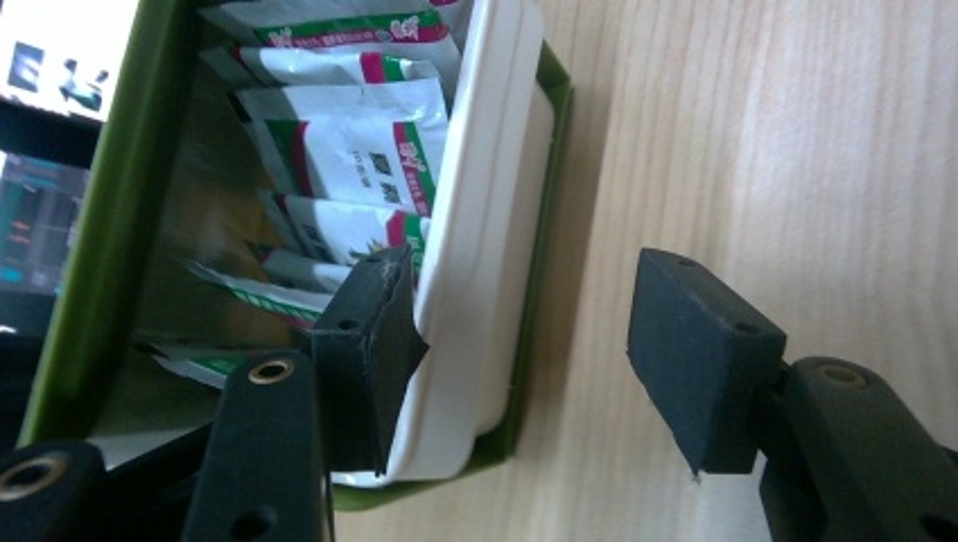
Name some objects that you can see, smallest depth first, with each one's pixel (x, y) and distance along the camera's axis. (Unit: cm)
1. white snack packet: [414, 35], 11.7 cm
2. white snack packet: [416, 98], 12.0 cm
3. white plastic container: [486, 206], 12.0 cm
4. green plastic tray: [170, 159], 13.4 cm
5. white snack packet: [364, 156], 13.7 cm
6. white snack packet: [238, 66], 14.4 cm

